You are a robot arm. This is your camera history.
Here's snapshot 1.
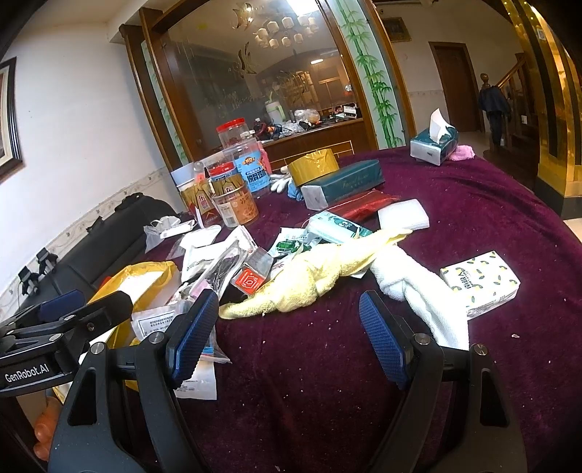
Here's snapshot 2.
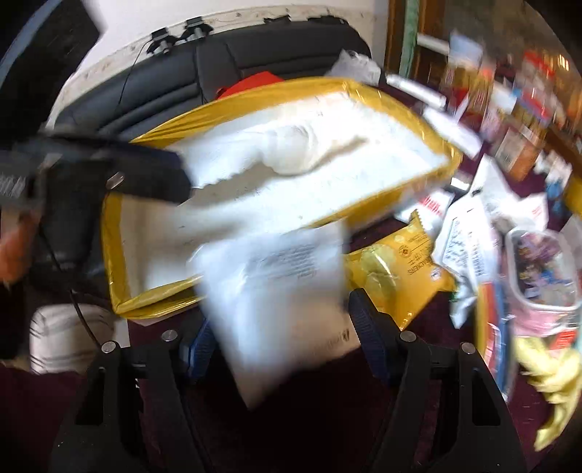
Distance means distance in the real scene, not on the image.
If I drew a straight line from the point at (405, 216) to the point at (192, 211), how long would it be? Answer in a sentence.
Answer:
distance from the point at (405, 216) to the point at (192, 211) is roughly 17.8 cm
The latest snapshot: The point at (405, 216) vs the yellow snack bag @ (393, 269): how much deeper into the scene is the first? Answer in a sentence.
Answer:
The extra depth of the point at (405, 216) over the yellow snack bag @ (393, 269) is 3.8 cm.
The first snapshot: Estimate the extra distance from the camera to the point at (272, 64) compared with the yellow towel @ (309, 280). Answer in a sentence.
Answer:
Along the optical axis, the point at (272, 64) is offset behind the yellow towel @ (309, 280) by 87.8 cm.
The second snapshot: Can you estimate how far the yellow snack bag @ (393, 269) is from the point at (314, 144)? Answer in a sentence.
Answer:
The yellow snack bag @ (393, 269) lies at a distance from the point at (314, 144) of about 14.7 cm.
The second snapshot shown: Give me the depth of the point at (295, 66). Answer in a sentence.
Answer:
The distance between the lens and the point at (295, 66) is 86.9 cm.
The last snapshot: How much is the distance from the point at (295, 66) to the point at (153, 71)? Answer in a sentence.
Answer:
distance from the point at (295, 66) to the point at (153, 71) is roughly 68.0 cm
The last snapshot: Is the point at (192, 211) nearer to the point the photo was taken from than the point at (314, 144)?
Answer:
Yes.
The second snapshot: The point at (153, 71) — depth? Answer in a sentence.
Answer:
Measured from the camera, the point at (153, 71) is 66.4 cm away.
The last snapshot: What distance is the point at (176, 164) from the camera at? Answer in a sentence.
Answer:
The depth of the point at (176, 164) is 9.7 cm.
